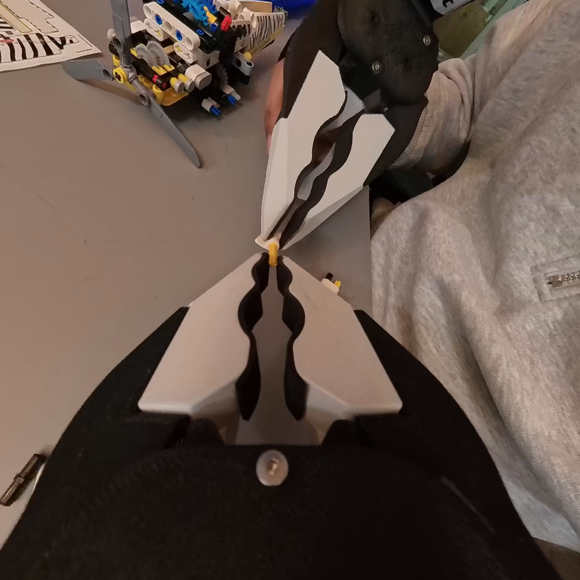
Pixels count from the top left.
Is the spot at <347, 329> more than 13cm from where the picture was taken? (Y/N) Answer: N
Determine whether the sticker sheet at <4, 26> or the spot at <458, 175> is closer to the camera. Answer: the sticker sheet at <4, 26>
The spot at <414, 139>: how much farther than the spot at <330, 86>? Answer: ~15.9cm
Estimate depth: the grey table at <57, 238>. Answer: ~14.2cm
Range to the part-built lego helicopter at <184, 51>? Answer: ~17.8cm
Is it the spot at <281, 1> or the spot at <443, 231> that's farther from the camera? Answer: the spot at <281, 1>
